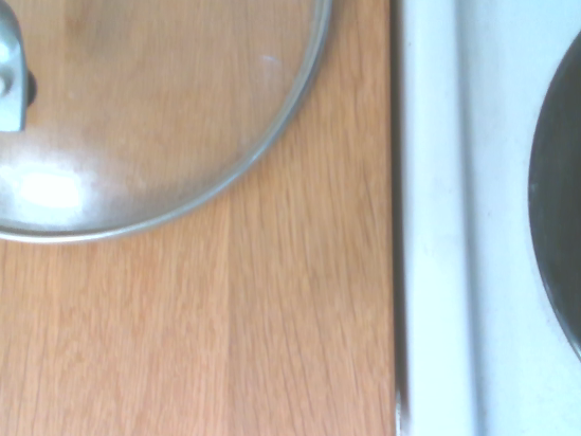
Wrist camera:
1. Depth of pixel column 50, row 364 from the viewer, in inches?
~8.1 in
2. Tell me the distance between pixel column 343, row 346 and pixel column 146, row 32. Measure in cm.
~12.2 cm
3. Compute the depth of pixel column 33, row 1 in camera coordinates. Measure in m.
~0.216 m
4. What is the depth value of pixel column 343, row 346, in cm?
~20.6 cm
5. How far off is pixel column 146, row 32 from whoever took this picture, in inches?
~8.4 in
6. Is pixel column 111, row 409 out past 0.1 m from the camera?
yep
